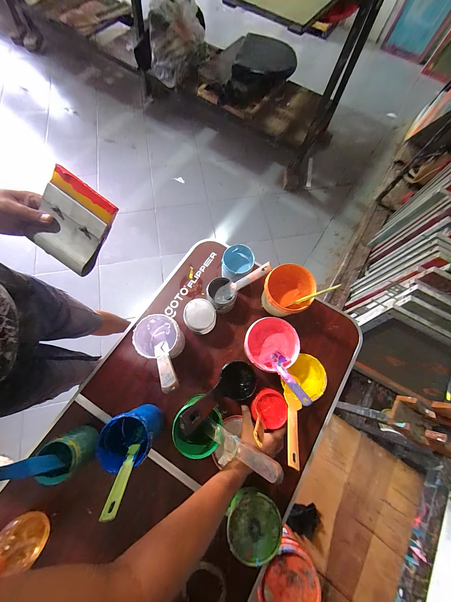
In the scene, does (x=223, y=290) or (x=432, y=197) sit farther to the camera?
(x=432, y=197)

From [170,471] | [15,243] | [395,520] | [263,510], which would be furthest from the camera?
[15,243]

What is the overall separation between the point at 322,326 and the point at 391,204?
1.367m

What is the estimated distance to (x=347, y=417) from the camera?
3.438 feet

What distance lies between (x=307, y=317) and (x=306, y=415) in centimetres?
27.3

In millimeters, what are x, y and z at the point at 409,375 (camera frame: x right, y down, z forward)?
(846, 342, 957)

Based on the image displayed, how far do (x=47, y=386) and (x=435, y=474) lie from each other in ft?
3.156

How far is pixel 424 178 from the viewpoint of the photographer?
1.368 m

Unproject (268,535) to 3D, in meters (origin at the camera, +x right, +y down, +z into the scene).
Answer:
(0.091, 0.489, 0.435)

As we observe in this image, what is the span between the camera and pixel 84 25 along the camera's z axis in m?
1.517

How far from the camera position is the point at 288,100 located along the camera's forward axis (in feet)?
4.911

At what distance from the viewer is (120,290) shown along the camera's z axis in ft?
4.396

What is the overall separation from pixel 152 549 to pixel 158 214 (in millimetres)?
1634

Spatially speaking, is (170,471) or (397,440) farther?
(397,440)

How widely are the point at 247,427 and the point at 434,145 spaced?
1841 mm

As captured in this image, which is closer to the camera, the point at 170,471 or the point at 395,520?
the point at 170,471

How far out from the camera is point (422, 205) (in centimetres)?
100.9

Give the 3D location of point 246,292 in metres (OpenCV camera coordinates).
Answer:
(0.063, -0.025, 0.634)

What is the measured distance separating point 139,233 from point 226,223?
0.642 m

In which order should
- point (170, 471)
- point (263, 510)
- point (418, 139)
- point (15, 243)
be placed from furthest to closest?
point (418, 139)
point (15, 243)
point (170, 471)
point (263, 510)

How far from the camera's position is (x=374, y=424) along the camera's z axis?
0.970 m

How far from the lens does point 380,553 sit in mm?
872

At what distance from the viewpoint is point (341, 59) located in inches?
46.08
